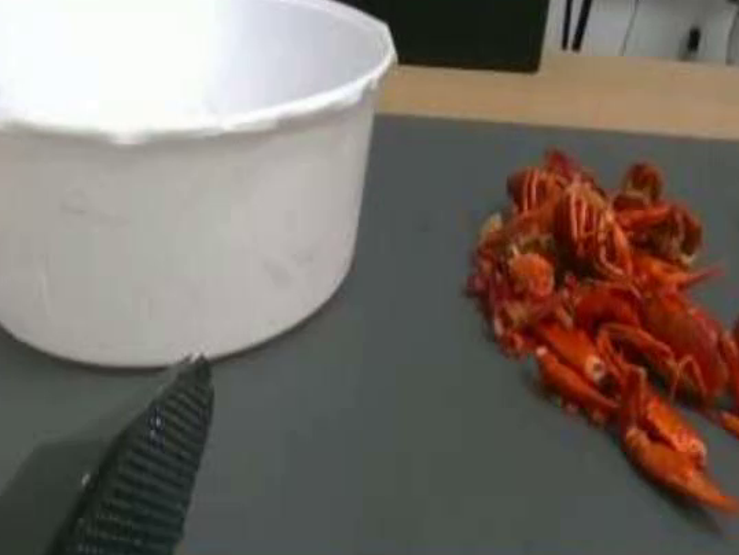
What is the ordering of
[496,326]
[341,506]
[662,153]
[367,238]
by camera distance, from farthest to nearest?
1. [662,153]
2. [367,238]
3. [496,326]
4. [341,506]

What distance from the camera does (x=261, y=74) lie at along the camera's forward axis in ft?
1.404

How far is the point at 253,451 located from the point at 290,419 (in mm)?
20

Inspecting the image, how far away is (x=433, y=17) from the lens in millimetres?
683

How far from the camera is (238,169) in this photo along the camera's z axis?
26.1 cm

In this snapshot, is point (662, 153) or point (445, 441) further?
point (662, 153)

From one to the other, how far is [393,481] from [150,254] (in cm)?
11.5

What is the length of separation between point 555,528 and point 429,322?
11.7cm

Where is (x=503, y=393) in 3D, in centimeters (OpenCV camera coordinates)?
(5.9, 3.9, 29.0)

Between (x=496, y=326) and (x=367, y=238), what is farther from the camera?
(x=367, y=238)

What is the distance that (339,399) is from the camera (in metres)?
0.285

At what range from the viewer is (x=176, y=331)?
0.290 metres

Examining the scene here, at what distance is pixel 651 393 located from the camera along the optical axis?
0.274 meters

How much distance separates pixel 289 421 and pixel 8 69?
0.219 metres

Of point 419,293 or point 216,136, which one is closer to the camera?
point 216,136

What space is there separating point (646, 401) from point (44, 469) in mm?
238

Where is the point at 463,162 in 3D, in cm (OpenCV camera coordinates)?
(7.1, -6.4, 49.9)

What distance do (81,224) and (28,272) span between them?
1.47 inches

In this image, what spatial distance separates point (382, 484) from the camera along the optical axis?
25.0 centimetres

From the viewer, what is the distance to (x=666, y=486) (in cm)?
24.8

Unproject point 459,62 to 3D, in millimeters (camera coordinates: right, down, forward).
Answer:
(96, -168, 701)

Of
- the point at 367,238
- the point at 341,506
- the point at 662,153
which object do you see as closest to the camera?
the point at 341,506

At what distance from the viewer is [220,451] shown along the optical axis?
261 mm
